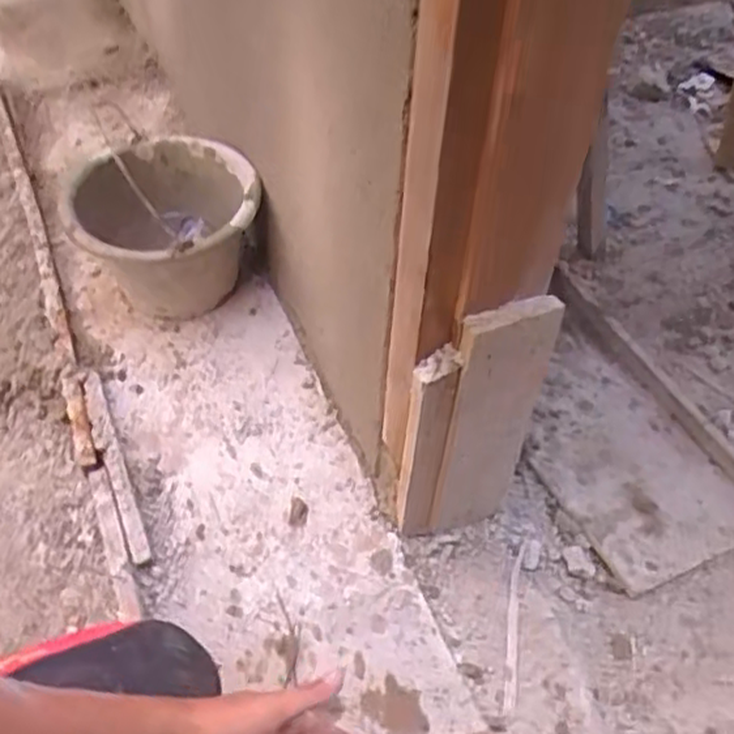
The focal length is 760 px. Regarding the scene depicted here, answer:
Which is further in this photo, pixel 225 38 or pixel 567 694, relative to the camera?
pixel 225 38

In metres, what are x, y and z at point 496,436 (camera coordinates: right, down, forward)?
(0.133, 0.072, 0.777)

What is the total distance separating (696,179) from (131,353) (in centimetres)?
118.4

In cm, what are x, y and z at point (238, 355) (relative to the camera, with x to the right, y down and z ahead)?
(-16.9, -1.5, 99.6)

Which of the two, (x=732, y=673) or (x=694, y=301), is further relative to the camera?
(x=694, y=301)

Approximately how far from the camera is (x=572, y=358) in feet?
3.861

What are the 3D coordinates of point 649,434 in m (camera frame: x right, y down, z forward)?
(0.406, 0.097, 1.087)

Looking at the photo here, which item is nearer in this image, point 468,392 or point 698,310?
point 468,392

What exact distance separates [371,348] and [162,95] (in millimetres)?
924

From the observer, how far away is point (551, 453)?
1.023 metres

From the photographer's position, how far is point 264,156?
0.997m

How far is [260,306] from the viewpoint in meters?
1.073

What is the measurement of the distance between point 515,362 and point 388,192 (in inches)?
7.34

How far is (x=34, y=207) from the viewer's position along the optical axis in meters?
1.198

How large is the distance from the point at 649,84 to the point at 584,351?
93.8 cm

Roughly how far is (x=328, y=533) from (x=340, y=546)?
0.073ft

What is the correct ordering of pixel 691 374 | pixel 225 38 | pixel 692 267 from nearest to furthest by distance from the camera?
pixel 225 38, pixel 691 374, pixel 692 267

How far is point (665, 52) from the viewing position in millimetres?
1791

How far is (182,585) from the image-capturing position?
32.07 inches

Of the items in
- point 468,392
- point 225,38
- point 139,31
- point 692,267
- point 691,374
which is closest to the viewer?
point 468,392

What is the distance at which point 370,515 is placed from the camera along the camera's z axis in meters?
0.874

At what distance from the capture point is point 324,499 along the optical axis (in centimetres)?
88.9

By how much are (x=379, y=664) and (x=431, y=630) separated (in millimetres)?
72
